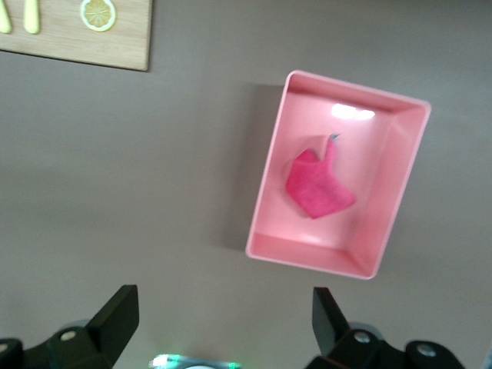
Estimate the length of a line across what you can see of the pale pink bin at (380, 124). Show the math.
Physical size ~ 32.3 cm
Edges: (316, 269), (360, 86)
Size in the image = sqrt((360 - 316)**2 + (269 - 86)**2) = 188 px
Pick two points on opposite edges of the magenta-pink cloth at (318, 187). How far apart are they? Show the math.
Physical size ~ 13.0 cm
Edges: (305, 151), (328, 214)
Size in the image = sqrt((328 - 305)**2 + (214 - 151)**2) = 67 px
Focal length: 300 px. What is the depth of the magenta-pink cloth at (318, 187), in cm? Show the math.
Depth = focal length * physical size / size in the image = 300 * 13.0 / 67 = 58.2 cm
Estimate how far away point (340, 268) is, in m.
0.546
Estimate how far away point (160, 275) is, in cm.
63.4
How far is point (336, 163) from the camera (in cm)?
59.4
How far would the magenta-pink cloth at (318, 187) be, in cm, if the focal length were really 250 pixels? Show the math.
Depth = focal length * physical size / size in the image = 250 * 13.0 / 67 = 48.5 cm
